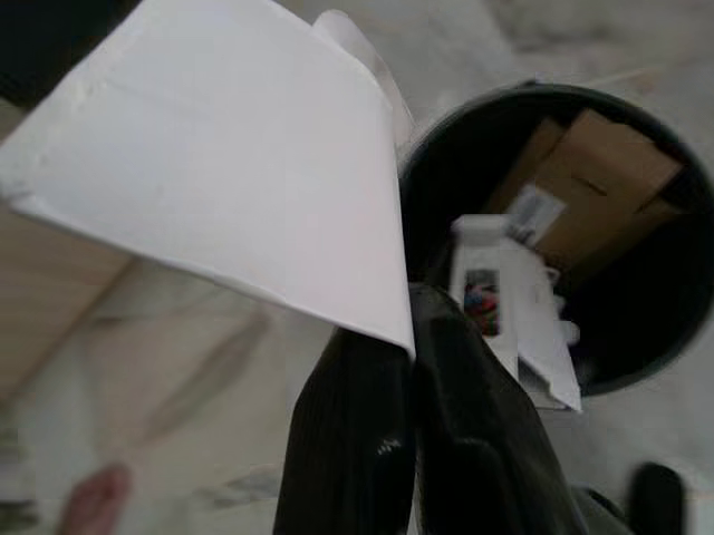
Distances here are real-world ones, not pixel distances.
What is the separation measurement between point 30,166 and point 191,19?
0.039m

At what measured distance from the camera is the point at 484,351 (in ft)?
0.219

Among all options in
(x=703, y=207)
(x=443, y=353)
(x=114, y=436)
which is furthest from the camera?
(x=114, y=436)

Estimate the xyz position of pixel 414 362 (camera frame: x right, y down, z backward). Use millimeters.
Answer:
(8, 14, -66)

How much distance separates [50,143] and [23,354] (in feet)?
2.758

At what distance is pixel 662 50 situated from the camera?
827 millimetres

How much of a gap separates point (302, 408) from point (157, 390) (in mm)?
815

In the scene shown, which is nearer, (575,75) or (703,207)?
(703,207)

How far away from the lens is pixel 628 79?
0.815 metres

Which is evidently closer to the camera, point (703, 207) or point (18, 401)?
point (703, 207)

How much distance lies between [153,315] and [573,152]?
71.1 centimetres

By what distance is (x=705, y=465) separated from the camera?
2.010ft

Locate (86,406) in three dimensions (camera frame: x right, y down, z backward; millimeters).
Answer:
(-476, 251, -792)

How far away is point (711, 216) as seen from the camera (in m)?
0.389

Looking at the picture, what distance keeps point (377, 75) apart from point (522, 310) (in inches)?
14.33

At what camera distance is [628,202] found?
455 mm

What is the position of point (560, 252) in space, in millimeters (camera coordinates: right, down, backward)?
(245, -14, -541)

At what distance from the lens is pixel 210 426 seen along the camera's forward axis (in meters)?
0.749

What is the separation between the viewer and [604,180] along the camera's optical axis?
0.454 metres

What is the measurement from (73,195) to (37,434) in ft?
3.124

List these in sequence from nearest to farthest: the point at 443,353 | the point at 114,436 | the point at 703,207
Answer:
the point at 443,353 < the point at 703,207 < the point at 114,436

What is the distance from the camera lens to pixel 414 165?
0.458m
